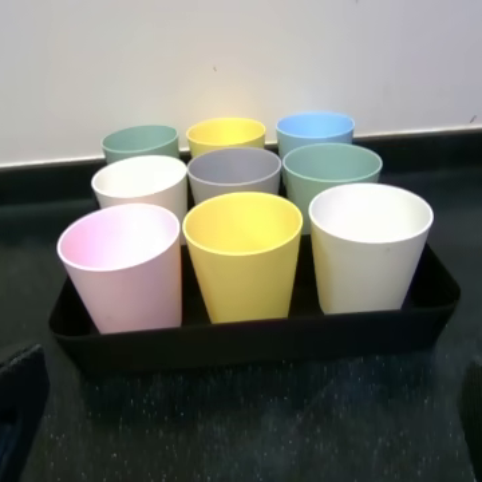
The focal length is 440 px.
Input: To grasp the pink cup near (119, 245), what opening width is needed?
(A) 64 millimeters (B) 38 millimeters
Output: (A)
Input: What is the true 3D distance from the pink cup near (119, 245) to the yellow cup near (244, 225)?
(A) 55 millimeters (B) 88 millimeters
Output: (B)
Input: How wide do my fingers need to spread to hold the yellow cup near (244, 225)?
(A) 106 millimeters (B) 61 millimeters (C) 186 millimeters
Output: (B)
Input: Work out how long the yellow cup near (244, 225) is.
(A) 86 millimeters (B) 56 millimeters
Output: (A)
